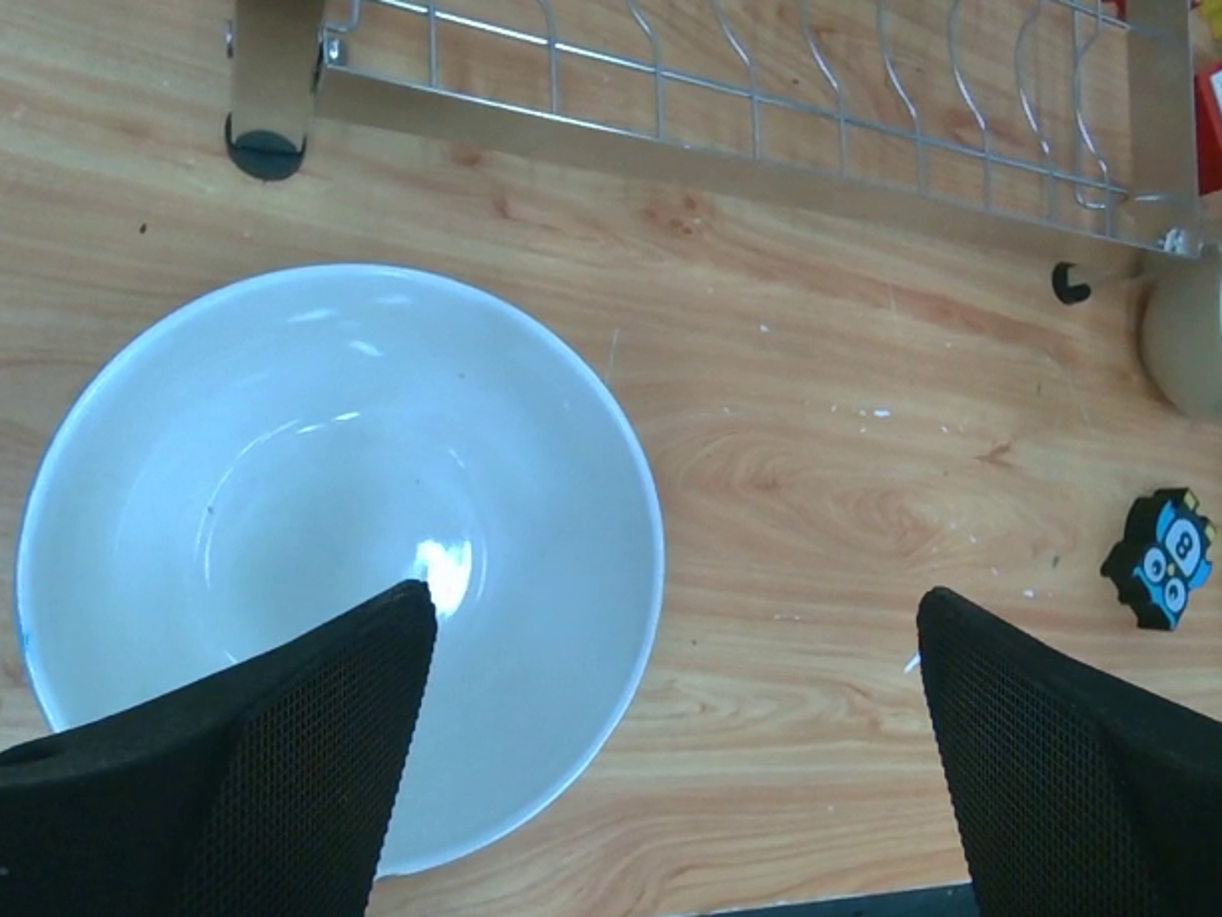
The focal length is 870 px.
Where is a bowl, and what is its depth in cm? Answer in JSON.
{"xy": [346, 434], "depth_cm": 27.1}
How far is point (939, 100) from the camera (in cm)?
41.1
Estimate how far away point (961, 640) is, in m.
0.124
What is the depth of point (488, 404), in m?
0.267
